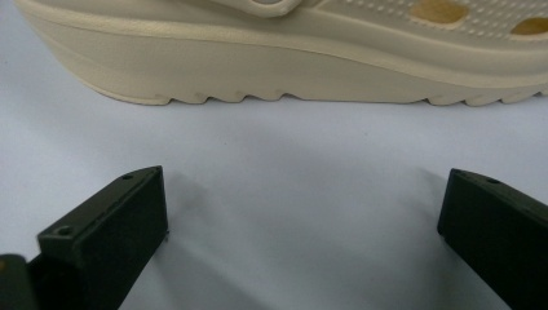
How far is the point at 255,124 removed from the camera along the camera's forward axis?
117mm

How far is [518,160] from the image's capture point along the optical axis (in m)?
0.109

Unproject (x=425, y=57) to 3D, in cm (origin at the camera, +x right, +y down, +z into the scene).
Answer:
(5.0, -3.2, 9.1)

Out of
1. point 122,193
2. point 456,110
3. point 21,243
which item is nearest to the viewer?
point 122,193

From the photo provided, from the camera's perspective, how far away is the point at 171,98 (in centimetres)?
11.6

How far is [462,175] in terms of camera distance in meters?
0.076

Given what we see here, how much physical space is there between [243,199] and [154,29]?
0.205 ft

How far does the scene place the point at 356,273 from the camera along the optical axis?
9.2cm

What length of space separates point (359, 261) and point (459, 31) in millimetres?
78

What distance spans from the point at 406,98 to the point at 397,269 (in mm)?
66

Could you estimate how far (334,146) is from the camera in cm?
11.2

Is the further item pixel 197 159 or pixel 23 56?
pixel 23 56

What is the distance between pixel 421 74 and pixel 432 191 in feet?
0.142

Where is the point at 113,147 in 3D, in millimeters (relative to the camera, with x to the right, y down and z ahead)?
(-65, -3, 113)

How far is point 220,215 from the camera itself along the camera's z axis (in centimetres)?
10.0

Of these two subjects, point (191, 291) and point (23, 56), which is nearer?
point (191, 291)

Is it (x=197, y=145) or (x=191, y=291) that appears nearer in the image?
(x=191, y=291)

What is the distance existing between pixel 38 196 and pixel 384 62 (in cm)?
13.3

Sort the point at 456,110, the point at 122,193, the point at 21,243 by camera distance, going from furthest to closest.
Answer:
1. the point at 456,110
2. the point at 21,243
3. the point at 122,193

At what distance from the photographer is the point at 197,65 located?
95 millimetres

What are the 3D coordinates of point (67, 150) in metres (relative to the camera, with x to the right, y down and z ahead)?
(-0.083, -0.002, 0.112)

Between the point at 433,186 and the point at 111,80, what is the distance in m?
0.129

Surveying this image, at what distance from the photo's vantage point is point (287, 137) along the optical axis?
0.371 feet
